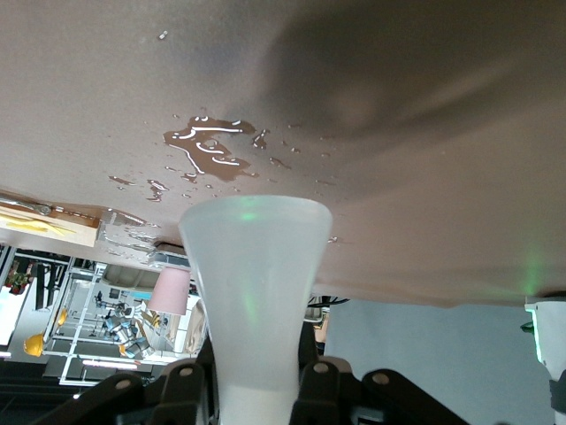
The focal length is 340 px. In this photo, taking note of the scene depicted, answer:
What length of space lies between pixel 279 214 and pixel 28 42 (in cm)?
12.5

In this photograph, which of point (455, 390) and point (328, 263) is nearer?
point (328, 263)

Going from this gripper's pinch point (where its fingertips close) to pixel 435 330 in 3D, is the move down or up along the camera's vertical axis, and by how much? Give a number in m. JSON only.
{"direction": "down", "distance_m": 0.473}

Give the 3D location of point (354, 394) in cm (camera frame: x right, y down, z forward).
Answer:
(2.2, 5.8, 10.9)

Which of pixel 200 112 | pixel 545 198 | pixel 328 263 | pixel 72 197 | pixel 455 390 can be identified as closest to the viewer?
pixel 200 112

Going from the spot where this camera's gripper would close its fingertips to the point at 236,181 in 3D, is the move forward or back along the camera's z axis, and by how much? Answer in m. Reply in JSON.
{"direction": "forward", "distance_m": 0.097}

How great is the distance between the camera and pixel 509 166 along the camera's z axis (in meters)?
0.170

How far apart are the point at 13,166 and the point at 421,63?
364mm

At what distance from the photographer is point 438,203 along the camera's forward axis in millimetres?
232

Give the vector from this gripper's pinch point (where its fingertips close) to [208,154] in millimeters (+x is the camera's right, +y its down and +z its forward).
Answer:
(-38, -98, 55)

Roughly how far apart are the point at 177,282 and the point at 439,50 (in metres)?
0.634

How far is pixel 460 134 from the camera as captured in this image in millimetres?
150

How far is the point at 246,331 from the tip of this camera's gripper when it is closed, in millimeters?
41

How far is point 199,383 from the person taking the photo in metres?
0.109

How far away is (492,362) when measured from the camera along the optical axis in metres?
1.308

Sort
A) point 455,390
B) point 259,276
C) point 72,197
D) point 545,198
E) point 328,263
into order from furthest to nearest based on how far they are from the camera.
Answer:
point 455,390, point 328,263, point 72,197, point 545,198, point 259,276

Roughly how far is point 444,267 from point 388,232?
16.3cm

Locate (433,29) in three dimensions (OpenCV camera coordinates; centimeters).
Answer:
(4.5, -5.5, 10.2)

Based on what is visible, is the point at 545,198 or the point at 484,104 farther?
the point at 545,198

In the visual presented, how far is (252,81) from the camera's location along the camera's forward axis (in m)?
0.140

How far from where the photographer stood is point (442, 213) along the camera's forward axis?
250 mm

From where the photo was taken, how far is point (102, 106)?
0.181 meters

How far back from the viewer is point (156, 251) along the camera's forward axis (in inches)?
24.48

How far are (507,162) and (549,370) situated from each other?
461mm

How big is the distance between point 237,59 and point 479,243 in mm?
279

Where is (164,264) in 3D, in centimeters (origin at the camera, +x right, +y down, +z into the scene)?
(-22.2, 9.3, 63.2)

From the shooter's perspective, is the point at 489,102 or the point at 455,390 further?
the point at 455,390
